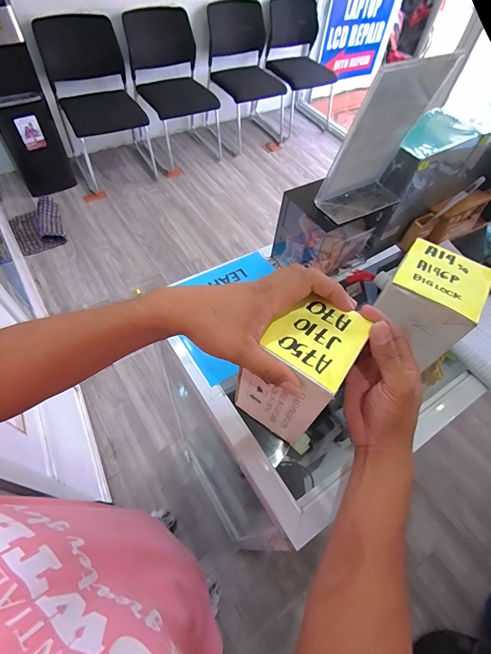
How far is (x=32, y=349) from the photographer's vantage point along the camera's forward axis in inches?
11.90

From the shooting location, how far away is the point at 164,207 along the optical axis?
2.147 meters

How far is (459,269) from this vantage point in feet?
1.223

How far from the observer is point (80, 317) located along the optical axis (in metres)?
0.319

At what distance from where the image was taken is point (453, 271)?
0.370 metres

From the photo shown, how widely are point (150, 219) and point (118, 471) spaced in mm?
1498

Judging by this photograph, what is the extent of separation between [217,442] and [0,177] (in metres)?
2.199

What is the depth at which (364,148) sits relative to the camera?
42.4cm

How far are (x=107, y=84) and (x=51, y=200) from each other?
844mm

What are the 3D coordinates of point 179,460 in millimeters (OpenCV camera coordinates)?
(-276, 559, 1377)

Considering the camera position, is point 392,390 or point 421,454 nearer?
point 392,390

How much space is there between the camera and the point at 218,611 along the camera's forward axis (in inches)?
43.27

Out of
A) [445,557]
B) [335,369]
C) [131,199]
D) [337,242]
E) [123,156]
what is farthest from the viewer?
[123,156]

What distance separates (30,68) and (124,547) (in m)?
2.274

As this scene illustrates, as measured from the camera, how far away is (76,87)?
2.071 m

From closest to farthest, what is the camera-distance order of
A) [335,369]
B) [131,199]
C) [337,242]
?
[335,369] → [337,242] → [131,199]

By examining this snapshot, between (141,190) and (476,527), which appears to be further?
(141,190)

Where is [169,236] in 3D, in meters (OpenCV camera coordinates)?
(-0.511, -0.603, 2.210)

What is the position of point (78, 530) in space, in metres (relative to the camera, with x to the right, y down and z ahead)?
(-0.140, 0.171, 0.277)

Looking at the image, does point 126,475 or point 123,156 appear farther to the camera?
point 123,156

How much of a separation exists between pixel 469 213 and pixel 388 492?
56.7 cm

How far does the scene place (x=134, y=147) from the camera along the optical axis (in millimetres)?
2501

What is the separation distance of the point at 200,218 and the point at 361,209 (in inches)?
75.05
